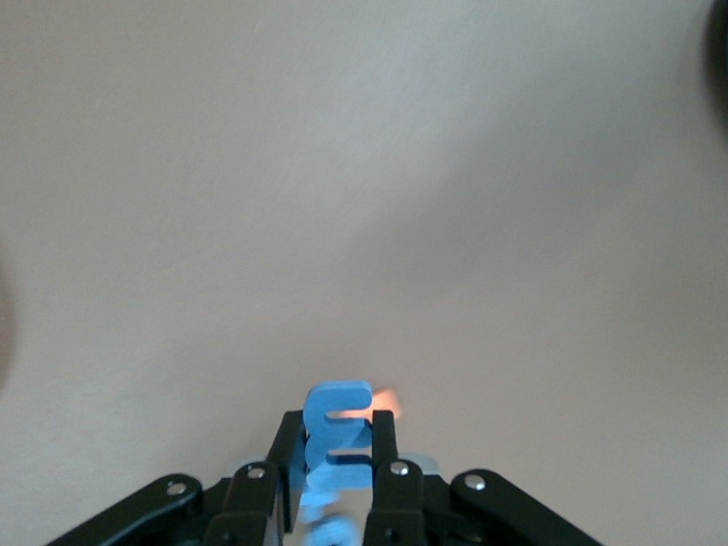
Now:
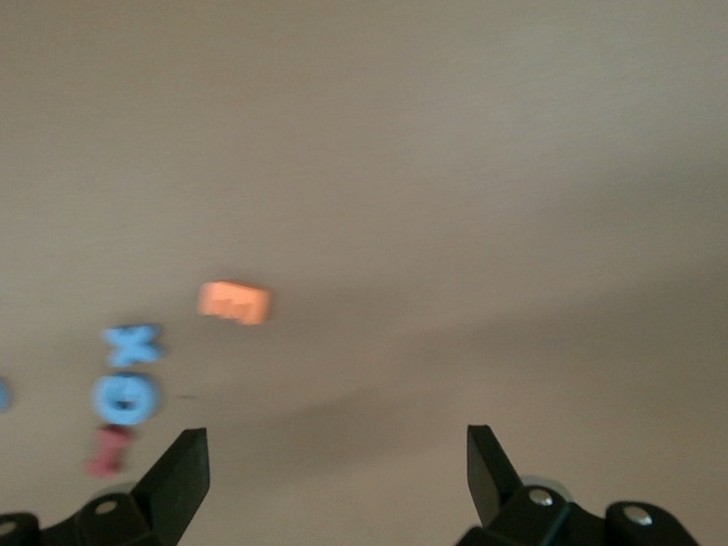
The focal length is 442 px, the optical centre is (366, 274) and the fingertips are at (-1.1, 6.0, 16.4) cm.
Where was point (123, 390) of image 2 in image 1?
[330, 535]
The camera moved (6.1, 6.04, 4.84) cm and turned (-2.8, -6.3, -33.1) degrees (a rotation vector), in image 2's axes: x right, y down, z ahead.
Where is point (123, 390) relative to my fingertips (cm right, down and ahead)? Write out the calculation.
Match in image 1: (330, 535)
Lens distortion: small
With the camera's turn undone = (330, 535) rotated by (2.8, 6.3, 33.1) degrees = (252, 458)
Parallax in x = 252 - 123 = 129 px
Pixels from centre = 252 - 366 = -114 px
Depth = (focal length * move right - pixels from centre * move ahead) / parallax = (442 * 6.1 - (-114) * 4.84) / 129 = (2696.2 - (-551.76)) / 129 = 3247.96 / 129 = 25.2 cm
Right of the camera ~ -14.0 cm
Down from the camera ~ 6.7 cm
From the fingertips = (right, down, depth) - fingertips = (-14.0, 6.7, 25.2) - (-1.1, 6.0, 16.4) = (-12.9, 0.7, 8.8) cm
If I closed now, would that point be between the fingertips? no
